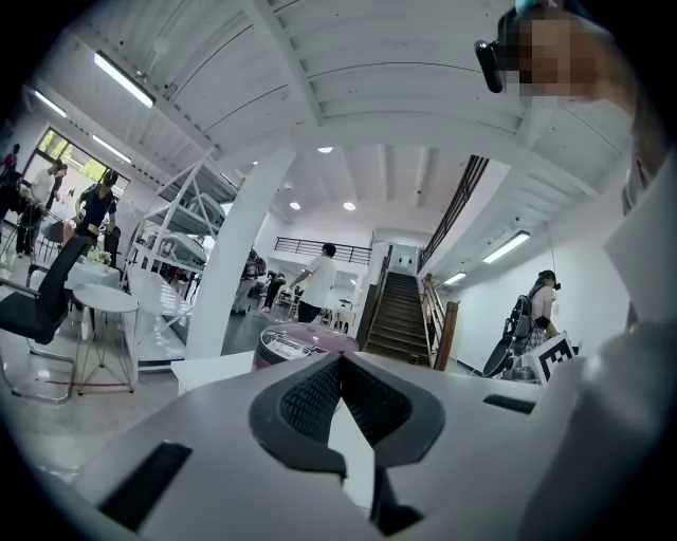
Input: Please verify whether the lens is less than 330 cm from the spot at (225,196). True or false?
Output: True
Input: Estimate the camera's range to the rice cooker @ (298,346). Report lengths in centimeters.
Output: 34.0
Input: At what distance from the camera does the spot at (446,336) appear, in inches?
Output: 86.6
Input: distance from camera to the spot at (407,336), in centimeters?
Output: 309.4
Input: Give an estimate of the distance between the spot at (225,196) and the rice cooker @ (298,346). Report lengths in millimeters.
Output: 1878
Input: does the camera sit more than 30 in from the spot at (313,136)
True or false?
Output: True
